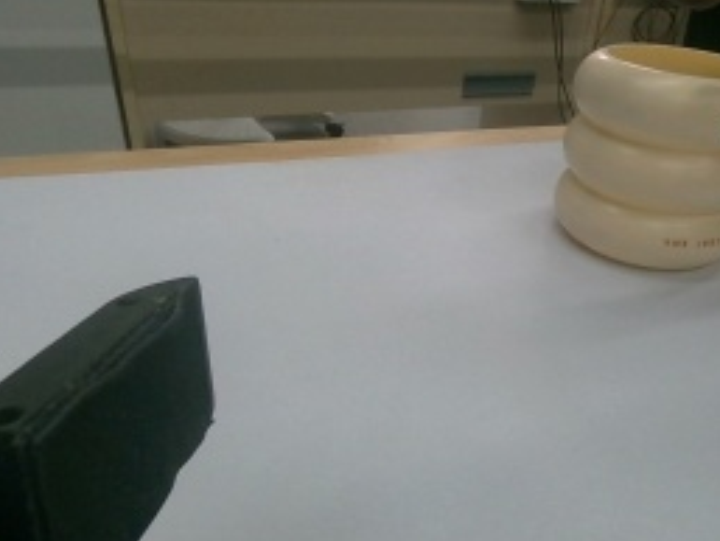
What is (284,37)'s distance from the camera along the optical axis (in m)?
1.376

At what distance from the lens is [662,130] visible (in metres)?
0.264

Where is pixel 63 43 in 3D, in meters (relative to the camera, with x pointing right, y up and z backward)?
(-0.569, 0.440, -1.244)

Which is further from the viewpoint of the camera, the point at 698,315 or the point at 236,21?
the point at 236,21

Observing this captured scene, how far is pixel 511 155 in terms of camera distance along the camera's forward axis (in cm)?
44.4

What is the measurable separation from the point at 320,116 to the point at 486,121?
1.474 feet

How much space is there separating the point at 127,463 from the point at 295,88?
4.757 ft

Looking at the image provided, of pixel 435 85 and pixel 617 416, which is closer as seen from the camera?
pixel 617 416

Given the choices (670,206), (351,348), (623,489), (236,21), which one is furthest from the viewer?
(236,21)

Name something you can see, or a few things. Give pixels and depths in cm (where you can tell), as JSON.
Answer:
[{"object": "pale cabinet", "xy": [345, 37], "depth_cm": 141.2}, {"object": "wooden strip", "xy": [247, 149]}, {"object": "white bench", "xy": [374, 290], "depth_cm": 28.6}, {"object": "cream ribbed cup", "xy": [665, 158], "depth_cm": 27.2}]

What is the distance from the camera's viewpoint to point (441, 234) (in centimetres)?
33.4

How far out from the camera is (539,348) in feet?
0.810

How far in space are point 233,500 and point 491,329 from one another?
126 millimetres

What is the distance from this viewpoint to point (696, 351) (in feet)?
0.803

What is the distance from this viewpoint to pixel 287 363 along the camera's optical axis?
0.241m

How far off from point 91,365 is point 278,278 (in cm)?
22.4

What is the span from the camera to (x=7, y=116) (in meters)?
1.282

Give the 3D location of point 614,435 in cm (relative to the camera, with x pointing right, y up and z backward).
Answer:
(9.0, -5.8, -20.5)
